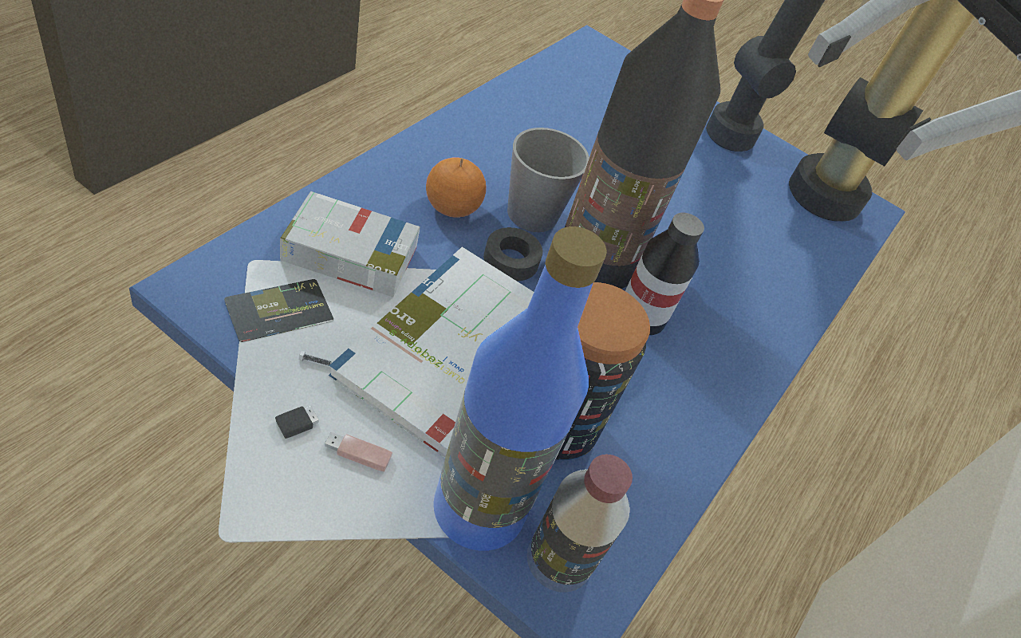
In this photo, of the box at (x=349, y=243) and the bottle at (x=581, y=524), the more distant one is the box.
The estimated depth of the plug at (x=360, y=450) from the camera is 669mm.
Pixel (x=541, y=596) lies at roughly 632mm from the camera.
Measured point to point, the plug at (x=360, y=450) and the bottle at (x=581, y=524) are 203mm apart.
